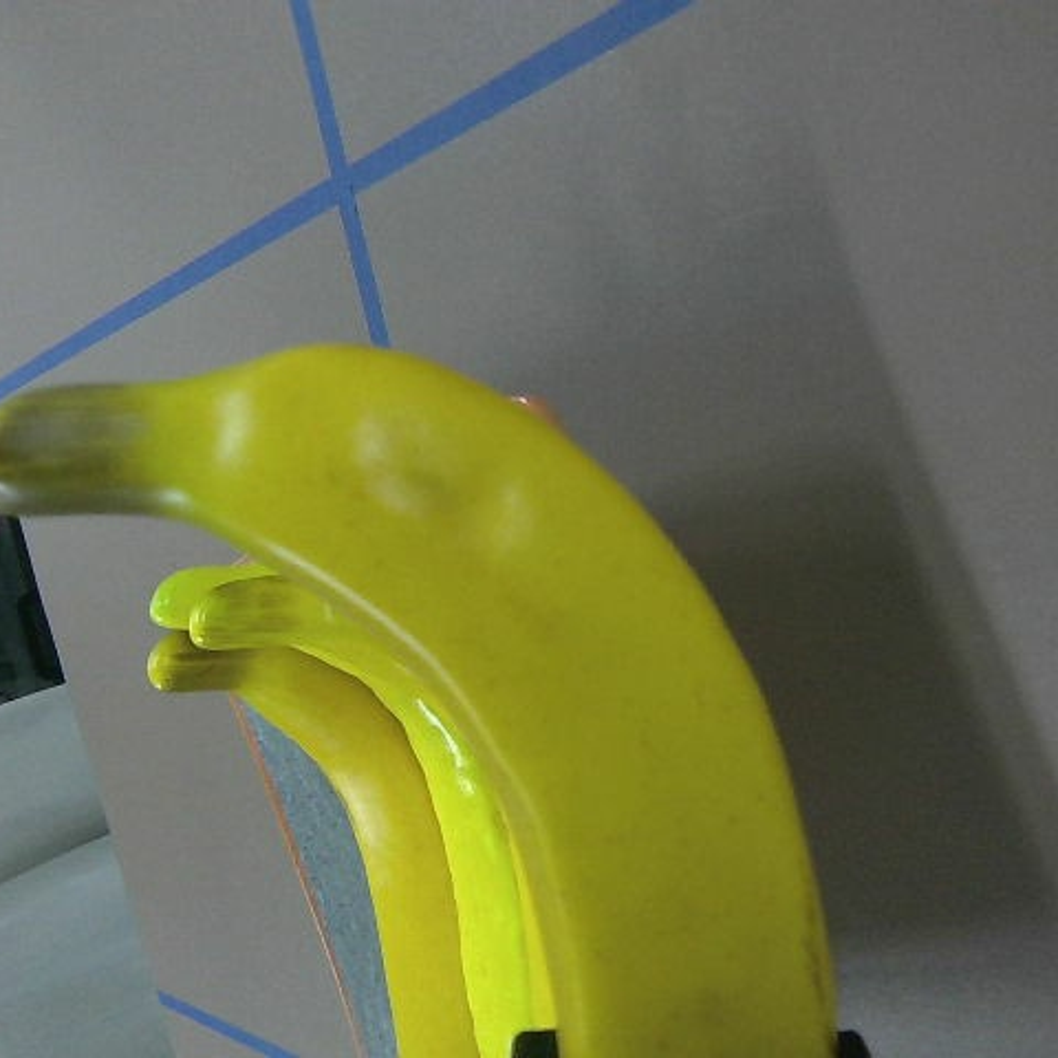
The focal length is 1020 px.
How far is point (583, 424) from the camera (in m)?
0.32
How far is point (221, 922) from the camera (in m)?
0.57
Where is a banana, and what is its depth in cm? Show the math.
Location: (437, 512)
Endpoints: (183, 380), (833, 1002)
Span in pixels = √((833 - 183)² + (1002 - 380)²) = 900 px
True span ≈ 12.3 cm
Distance from the camera = focal length · true span / span in pixels = 1020 · 12.3 / 900 = 13.9 cm
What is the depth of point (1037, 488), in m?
0.23
